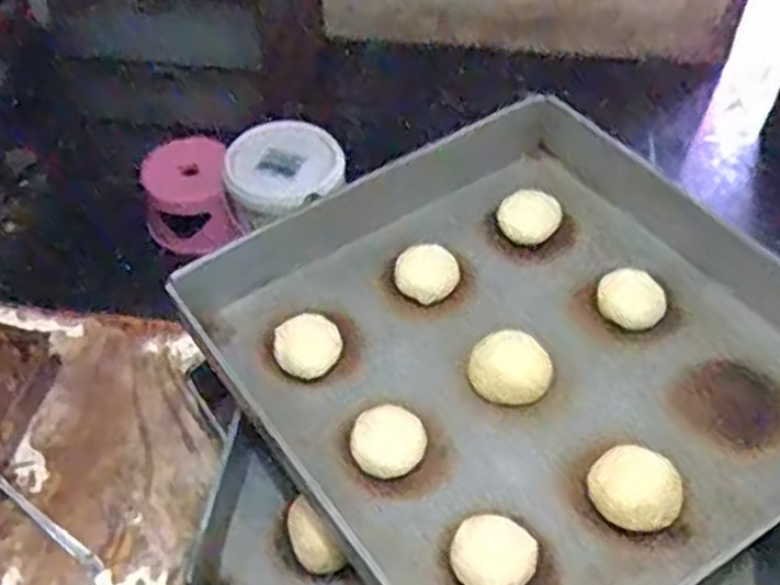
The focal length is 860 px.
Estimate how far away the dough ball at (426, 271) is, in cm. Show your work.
Endpoints: (392, 275), (462, 275)
Real span ≈ 6.0 cm
Span in pixels = 462 - 392 = 70 px
Distance from the camera = focal length × real span / span in pixels = 860 × 6.0 / 70 = 73.7 cm
